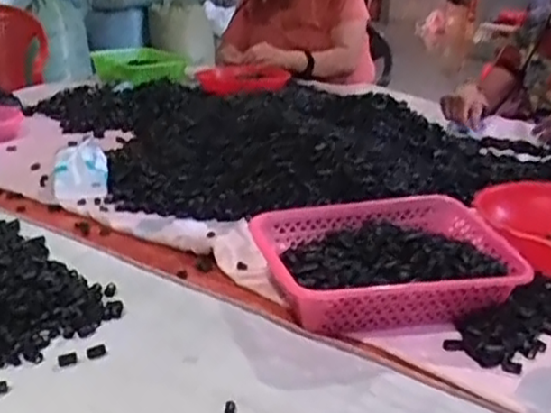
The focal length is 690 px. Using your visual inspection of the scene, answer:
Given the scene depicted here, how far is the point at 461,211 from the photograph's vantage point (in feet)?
3.07

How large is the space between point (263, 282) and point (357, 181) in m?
0.26

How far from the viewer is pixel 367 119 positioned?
133.3cm

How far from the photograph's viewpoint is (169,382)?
0.68m

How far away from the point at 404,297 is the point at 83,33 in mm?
2296

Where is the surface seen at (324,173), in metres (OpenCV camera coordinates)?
(0.076, -0.051, 1.076)

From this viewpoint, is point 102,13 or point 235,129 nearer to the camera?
point 235,129

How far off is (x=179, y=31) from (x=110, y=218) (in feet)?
6.34

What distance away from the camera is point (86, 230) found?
1.00 meters

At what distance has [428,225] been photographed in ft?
3.06

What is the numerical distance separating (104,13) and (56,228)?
1982 millimetres

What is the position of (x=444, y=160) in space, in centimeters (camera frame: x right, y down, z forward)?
(31.1, -8.6, 127.7)

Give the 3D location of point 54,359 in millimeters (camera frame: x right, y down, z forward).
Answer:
(-229, 159, 705)

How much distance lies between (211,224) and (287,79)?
0.75m

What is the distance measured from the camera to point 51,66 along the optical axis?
8.813 ft

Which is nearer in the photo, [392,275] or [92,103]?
[392,275]

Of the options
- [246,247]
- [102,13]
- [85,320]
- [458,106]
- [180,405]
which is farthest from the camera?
[102,13]

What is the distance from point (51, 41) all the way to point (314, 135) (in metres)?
1.90

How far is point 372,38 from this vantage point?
1.86m

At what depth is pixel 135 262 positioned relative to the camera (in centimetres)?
91.0

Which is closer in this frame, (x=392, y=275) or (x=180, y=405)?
(x=180, y=405)

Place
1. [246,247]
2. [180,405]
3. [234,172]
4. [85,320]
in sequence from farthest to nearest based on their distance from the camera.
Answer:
[234,172], [246,247], [85,320], [180,405]

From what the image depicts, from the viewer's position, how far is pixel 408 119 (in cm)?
130.8
